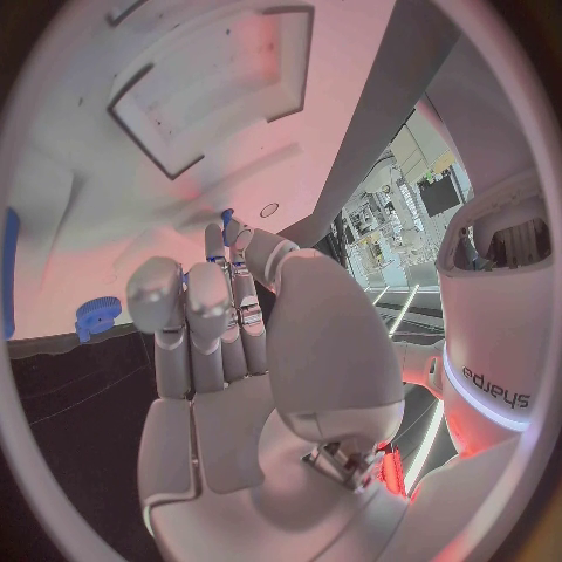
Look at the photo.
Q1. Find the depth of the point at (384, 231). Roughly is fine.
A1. 266cm

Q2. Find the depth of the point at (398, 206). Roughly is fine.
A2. 201cm

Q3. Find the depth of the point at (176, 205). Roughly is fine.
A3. 9cm

